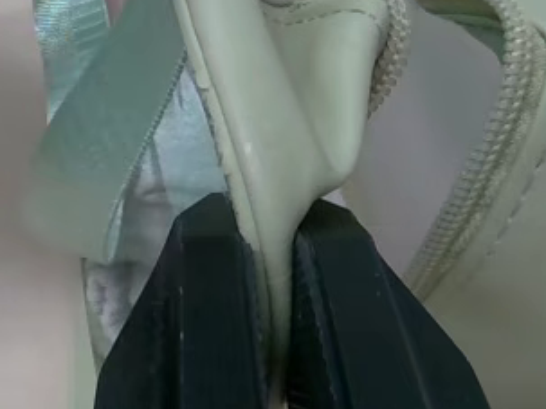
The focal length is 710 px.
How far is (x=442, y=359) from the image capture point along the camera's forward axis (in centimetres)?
7.0

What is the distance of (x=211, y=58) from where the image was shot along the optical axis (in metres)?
0.087

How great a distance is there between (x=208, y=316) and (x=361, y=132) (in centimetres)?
3.3

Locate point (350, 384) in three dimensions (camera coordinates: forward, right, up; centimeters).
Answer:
(6.5, 0.7, -1.6)

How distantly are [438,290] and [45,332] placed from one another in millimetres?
160

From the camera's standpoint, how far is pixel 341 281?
73 mm

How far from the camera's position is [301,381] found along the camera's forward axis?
0.074 m

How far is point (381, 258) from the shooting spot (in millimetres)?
77

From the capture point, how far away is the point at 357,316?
70 millimetres

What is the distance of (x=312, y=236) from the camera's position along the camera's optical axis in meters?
0.078

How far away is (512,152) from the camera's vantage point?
0.290ft

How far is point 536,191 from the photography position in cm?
9.1

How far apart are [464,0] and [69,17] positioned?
0.137 metres

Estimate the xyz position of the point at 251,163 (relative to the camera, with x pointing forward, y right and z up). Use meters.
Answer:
(0.080, -0.003, 0.005)

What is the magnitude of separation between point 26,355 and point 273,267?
163mm

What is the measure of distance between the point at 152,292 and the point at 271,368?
0.016 metres

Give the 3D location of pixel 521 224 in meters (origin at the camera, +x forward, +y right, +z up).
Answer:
(0.092, 0.030, -0.002)
